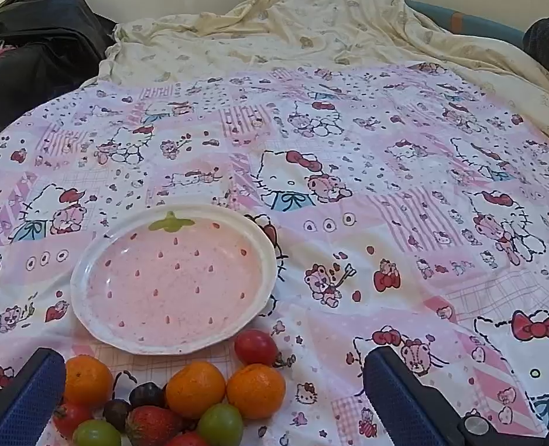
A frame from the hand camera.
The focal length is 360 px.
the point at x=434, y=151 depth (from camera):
52 cm
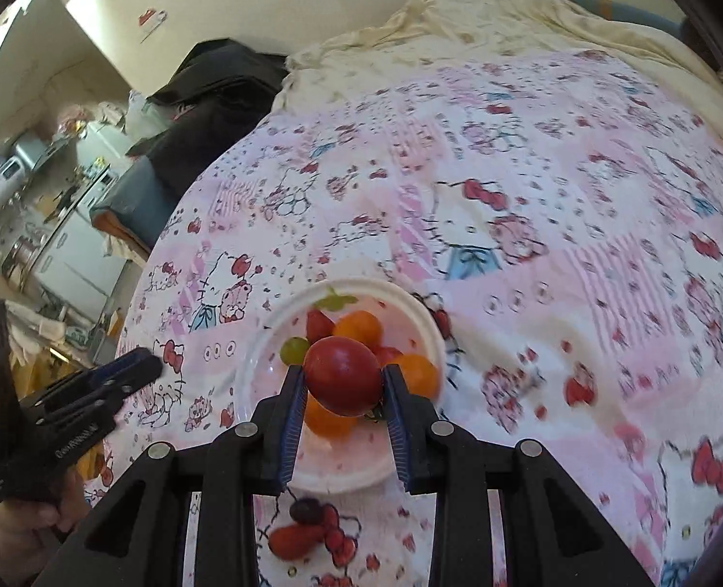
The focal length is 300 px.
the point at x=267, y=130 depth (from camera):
63 cm
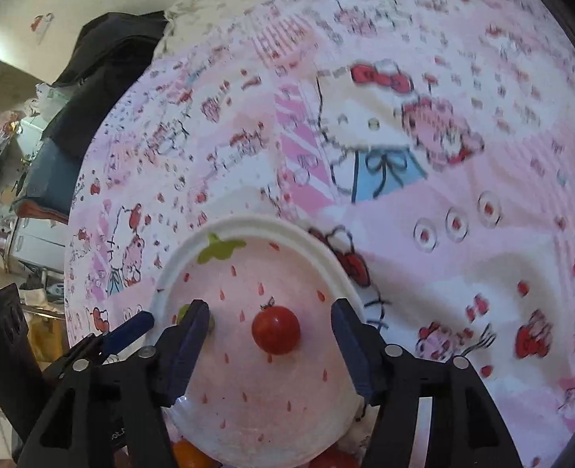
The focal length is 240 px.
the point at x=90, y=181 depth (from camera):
33 cm
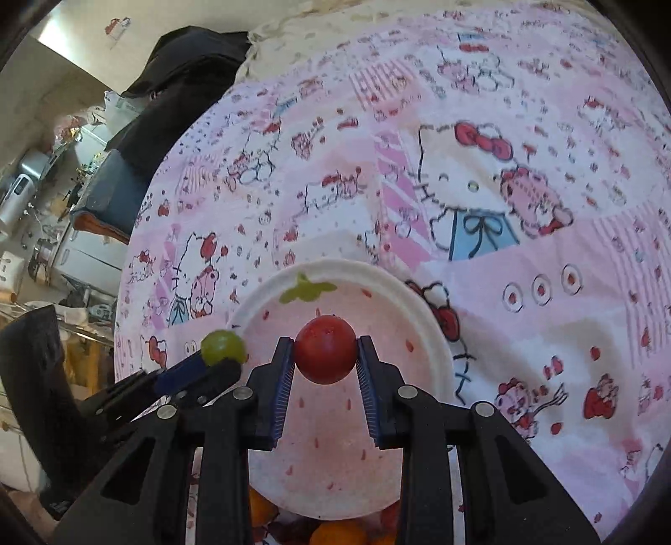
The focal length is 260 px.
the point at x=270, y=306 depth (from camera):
22 cm
